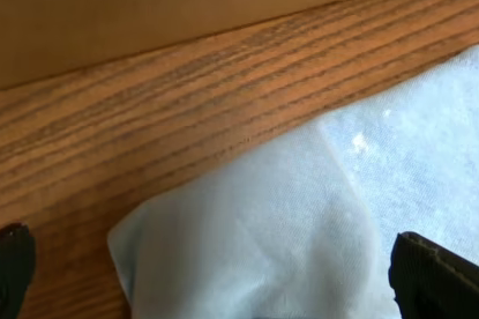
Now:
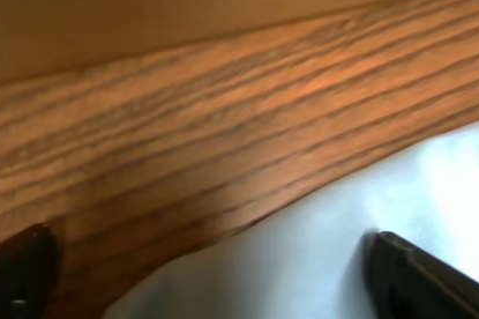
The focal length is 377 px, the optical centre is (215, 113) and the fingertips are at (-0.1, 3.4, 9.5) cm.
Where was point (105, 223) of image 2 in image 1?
[107, 176]
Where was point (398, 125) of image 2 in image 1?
[310, 103]
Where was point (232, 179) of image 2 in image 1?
[192, 144]
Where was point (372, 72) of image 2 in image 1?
[295, 64]
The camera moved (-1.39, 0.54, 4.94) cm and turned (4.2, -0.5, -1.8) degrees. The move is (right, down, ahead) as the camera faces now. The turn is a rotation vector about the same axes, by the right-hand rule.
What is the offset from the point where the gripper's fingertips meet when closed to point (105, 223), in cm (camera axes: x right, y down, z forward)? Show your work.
In image 1: (107, 176)
Lens distortion: small
Corrected for the turn = (107, 176) rotated by (-4.2, 0.5, 1.8) degrees = (107, 201)
Shift in y = 201 - 223 = -22 px
Pixels from centre = 201 - 113 = 88 px
Depth = (focal length * move down - pixels from centre * move ahead) / shift = (377 * 0.54 - 88 * 4.94) / (-22) = (203.58 - 434.72) / (-22) = -231.14 / (-22) = 10.5 cm
Right of the camera = (x - centre x) * depth / focal length = (105 - 215) * 10.5 / 377 = -3.1 cm
Down from the camera = (y - centre y) * depth / focal length = (223 - 113) * 10.5 / 377 = 3.1 cm
From the fingertips = (right, down, depth) - fingertips = (-3.1, 3.1, 10.5) - (-0.1, 3.4, 9.5) = (-3.0, -0.3, 1.0) cm
Would closing now pinch that exact spot? maybe
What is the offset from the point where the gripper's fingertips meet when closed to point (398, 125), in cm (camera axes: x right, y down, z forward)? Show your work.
In image 1: (310, 103)
Lens distortion: small
Corrected for the turn = (310, 103) rotated by (-4.2, 0.5, 1.8) degrees = (313, 134)
Shift in x = 313 - 398 = -85 px
Pixels from centre = 313 - 215 = 98 px
Depth = (focal length * move right - pixels from centre * move ahead) / shift = (377 * (-1.39) - 98 * 4.94) / (-85) = (-524.03 - 484.12) / (-85) = -1008.15 / (-85) = 11.9 cm
Right of the camera = (x - centre x) * depth / focal length = (398 - 215) * 11.9 / 377 = 5.8 cm
Down from the camera = (y - centre y) * depth / focal length = (125 - 113) * 11.9 / 377 = 0.4 cm
From the fingertips = (right, down, depth) - fingertips = (5.8, 0.4, 11.9) - (-0.1, 3.4, 9.5) = (5.9, -3.0, 2.4) cm
Would closing now pinch that exact spot? no
